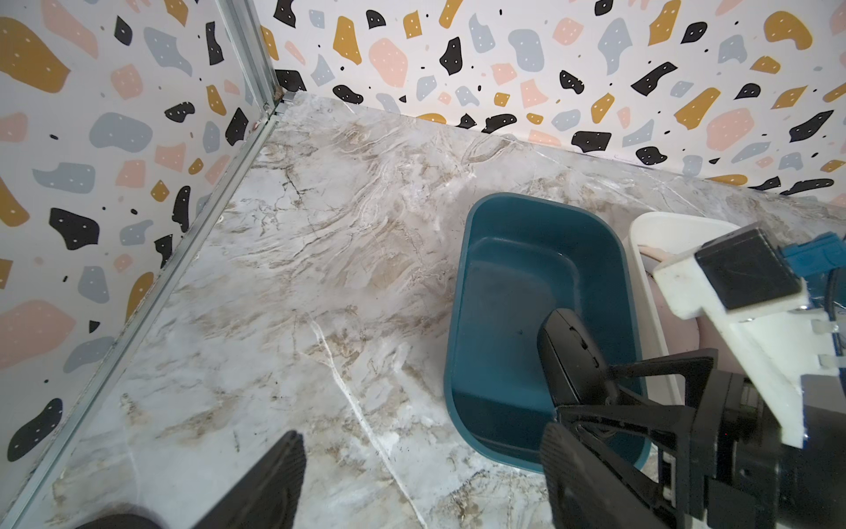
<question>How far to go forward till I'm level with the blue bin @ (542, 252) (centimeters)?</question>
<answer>27.2cm from the fingertips.</answer>
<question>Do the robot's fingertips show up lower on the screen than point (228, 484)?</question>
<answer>No.</answer>
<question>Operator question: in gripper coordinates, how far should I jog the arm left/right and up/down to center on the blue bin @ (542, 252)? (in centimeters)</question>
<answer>It's 15.2cm right and 5.2cm down in the gripper's frame.</answer>
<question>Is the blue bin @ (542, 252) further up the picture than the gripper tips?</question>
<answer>Yes.</answer>
